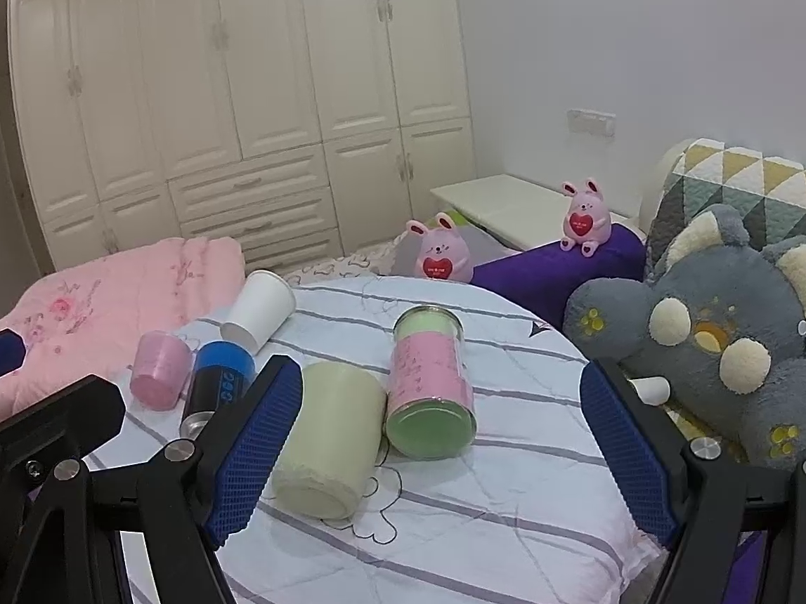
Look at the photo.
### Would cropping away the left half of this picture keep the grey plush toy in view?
Yes.

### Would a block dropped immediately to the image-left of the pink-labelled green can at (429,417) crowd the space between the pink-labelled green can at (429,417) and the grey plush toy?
No.

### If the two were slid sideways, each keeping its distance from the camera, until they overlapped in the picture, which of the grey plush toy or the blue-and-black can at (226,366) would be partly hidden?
The grey plush toy.

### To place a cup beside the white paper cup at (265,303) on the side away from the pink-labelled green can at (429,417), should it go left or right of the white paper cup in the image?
Left.

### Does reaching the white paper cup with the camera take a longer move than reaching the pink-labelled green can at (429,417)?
Yes.

